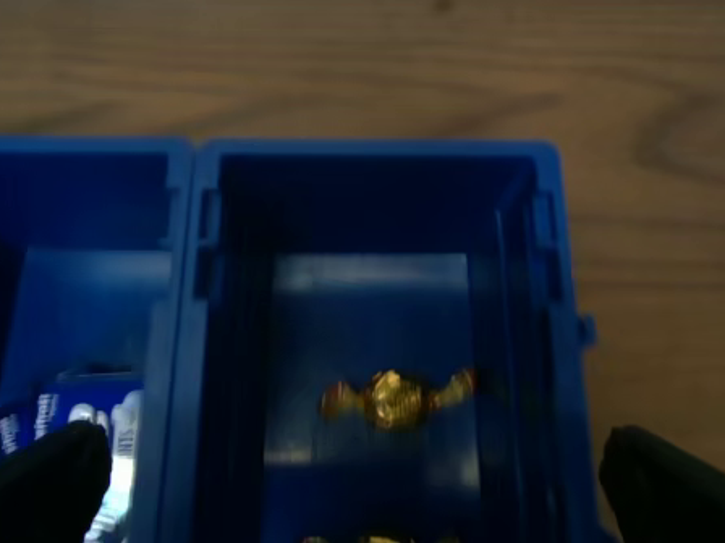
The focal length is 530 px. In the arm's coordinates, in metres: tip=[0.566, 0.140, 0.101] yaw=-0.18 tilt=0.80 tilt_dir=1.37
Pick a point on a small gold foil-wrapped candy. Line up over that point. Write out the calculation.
Small gold foil-wrapped candy: at (394, 401)
Spot straight below the gripper: (357, 428)
Error right in the image ≈ 0.014 m
Error up in the image ≈ 0.010 m
Image right, in the arm's axes = (cos(yaw), sin(yaw)) = (cos(-0.18), sin(-0.18)) = (0.984, -0.179)
Image up, in the arm's axes = (-sin(yaw), cos(yaw)) = (0.179, 0.984)
Move = error right × image right + error up × image up = 0.014 × (0.984, -0.179) + 0.010 × (0.179, 0.984) = (0.016, 0.007) m
Goal = tip + move = (0.566, 0.140) + (0.016, 0.007) = (0.582, 0.147) m
Distance to move = √(0.016² + 0.007²) = 0.017 m
Lined up already (within 0.02 m)? 0.017 < 0.02, so yes
